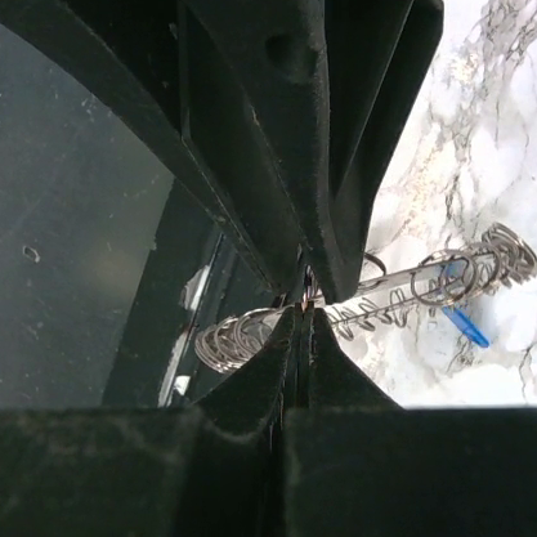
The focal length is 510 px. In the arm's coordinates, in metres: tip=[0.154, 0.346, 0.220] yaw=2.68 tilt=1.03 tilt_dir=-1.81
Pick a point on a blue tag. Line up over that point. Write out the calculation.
Blue tag: pixel (466, 327)
Where the gripper would land: (423, 312)
Gap right in the image ≈ 0.029 m
Gap up in the image ≈ -0.010 m
Image right, in the arm's axes = (cos(yaw), sin(yaw)) = (cos(2.68), sin(2.68)) = (-0.895, 0.445)
Image up, in the arm's axes = (-sin(yaw), cos(yaw)) = (-0.445, -0.895)
Move = gap right · image right + gap up · image up = 0.029 · (-0.895, 0.445) + (-0.010) · (-0.445, -0.895) = (-0.022, 0.022) m
Goal = tip + move = (0.154, 0.346) + (-0.022, 0.022) = (0.132, 0.368) m
Length of the move = √((-0.022)² + 0.022²) = 0.031 m
Lined up already (within 0.02 m)? 0.031 ≥ 0.02, so no
